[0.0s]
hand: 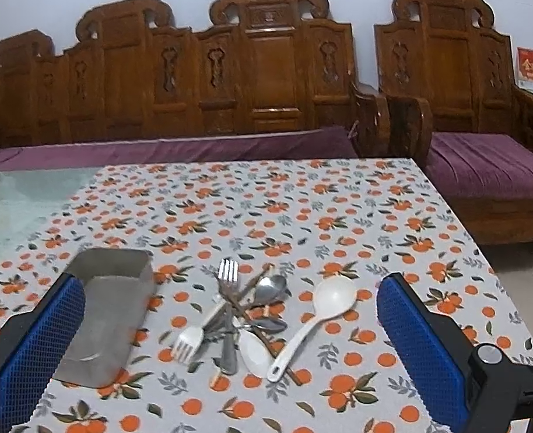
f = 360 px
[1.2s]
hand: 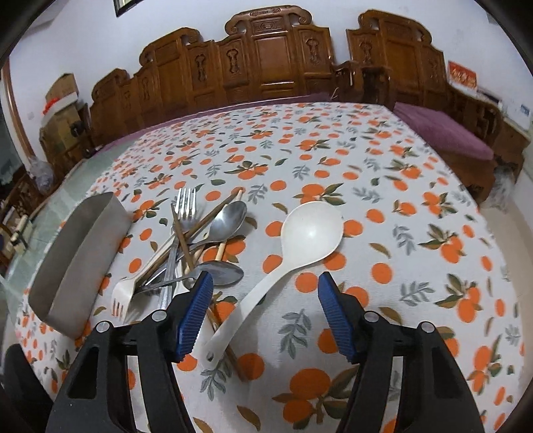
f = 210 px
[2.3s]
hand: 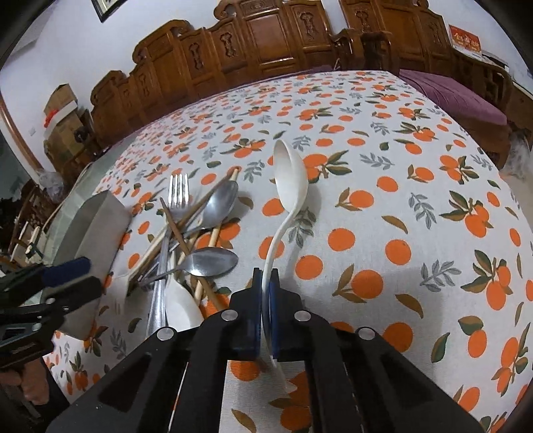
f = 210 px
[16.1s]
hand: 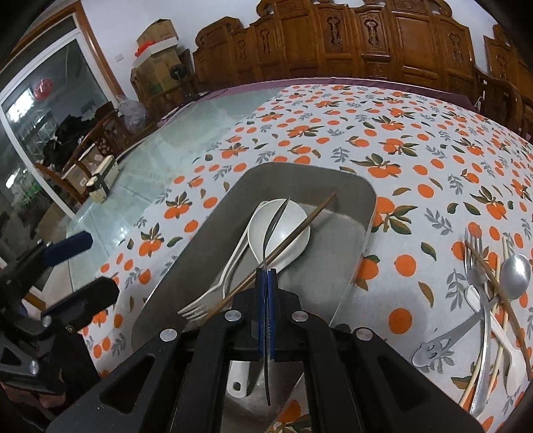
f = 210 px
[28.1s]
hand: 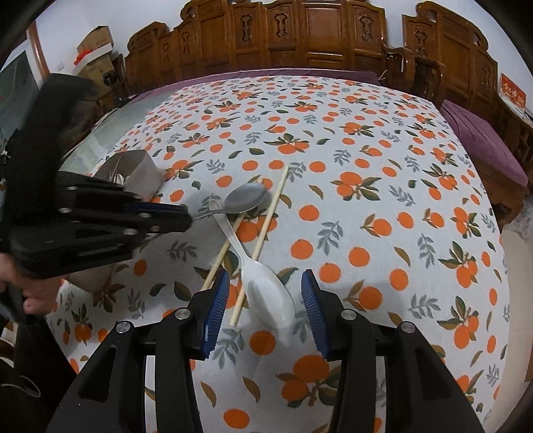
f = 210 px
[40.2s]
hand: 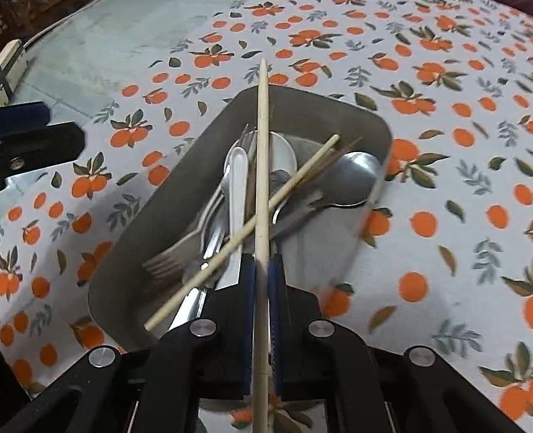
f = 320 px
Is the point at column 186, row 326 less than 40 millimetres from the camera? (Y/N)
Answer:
N
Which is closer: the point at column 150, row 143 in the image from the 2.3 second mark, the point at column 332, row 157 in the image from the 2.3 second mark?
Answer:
point at column 332, row 157 in the image from the 2.3 second mark
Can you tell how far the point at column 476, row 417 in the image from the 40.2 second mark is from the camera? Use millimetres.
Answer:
49
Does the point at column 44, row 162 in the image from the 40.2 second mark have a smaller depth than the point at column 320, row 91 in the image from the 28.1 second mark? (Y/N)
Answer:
Y
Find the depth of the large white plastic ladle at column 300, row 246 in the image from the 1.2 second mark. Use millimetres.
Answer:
183
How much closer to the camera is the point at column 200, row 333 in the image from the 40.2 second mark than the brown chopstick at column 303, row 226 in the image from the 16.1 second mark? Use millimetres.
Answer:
91
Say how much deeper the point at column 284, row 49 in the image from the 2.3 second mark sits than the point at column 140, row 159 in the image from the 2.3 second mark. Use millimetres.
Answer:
419
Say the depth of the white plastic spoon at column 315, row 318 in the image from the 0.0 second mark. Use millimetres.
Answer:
429
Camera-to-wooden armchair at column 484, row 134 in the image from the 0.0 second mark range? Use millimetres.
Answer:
1360
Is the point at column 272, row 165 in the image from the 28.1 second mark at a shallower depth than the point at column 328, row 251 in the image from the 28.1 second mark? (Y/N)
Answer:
N
